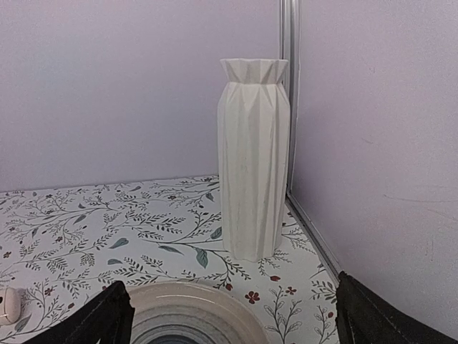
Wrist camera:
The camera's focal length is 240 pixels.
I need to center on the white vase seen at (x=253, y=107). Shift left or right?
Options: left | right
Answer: right
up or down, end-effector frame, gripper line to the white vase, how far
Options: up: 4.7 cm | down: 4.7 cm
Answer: up: 4.7 cm
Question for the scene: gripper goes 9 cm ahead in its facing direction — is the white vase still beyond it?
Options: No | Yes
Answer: Yes
